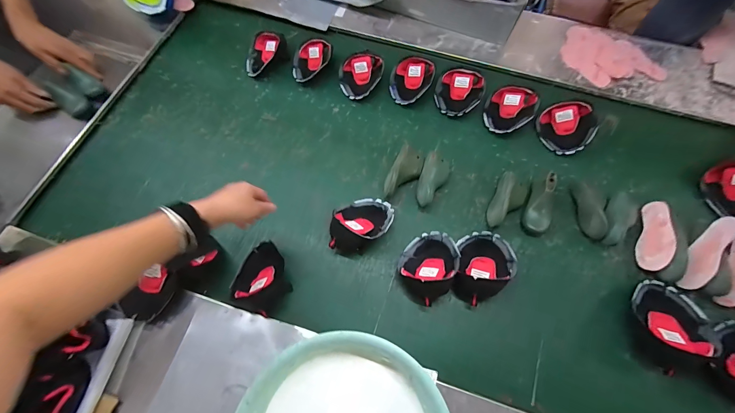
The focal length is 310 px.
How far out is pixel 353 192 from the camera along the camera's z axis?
707mm

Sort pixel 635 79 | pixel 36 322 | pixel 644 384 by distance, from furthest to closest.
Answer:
pixel 635 79, pixel 644 384, pixel 36 322

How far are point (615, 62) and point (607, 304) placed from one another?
62.8cm

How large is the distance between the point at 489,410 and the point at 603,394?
0.22 m

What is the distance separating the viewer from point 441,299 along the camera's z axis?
0.63 meters

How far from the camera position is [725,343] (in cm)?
57.4

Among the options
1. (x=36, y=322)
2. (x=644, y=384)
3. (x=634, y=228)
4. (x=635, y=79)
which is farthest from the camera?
(x=635, y=79)

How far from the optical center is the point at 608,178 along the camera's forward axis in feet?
2.40

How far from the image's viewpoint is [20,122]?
2.445 ft

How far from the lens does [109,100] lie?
2.567 ft

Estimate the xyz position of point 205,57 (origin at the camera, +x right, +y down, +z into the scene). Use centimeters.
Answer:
(-44.9, -41.4, 86.1)

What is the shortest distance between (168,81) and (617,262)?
1154 mm

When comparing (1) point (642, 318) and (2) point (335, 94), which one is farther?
(2) point (335, 94)

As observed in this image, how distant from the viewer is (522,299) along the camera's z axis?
2.033 feet

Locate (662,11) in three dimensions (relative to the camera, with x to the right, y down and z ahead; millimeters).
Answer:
(781, -517, 822)

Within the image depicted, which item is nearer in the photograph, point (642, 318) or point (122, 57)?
point (642, 318)

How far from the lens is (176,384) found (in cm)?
54.1

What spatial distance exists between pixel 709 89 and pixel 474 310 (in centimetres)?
84.4

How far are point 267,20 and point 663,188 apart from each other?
111.8 centimetres

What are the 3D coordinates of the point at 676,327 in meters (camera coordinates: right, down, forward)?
(0.580, 0.228, 0.582)

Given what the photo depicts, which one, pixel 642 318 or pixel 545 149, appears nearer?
pixel 642 318

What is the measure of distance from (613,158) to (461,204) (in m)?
0.40

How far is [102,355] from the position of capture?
54.0 cm
